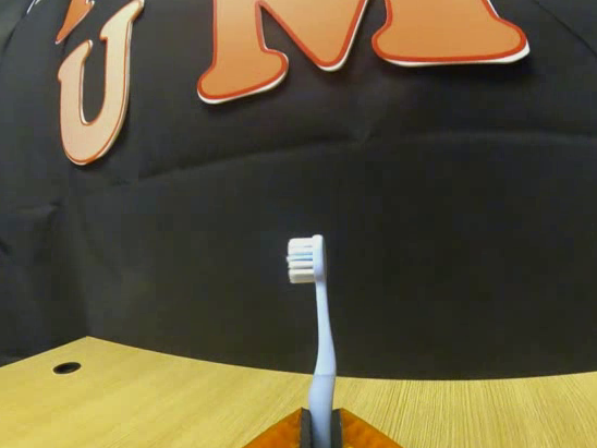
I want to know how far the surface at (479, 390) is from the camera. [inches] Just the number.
12.1
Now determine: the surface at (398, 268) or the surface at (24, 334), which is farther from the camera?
surface at (24, 334)
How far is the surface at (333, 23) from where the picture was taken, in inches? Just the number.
12.2
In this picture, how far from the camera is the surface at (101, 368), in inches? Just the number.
18.8
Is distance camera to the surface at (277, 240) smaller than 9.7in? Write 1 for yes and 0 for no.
0
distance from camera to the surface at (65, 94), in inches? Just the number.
21.8
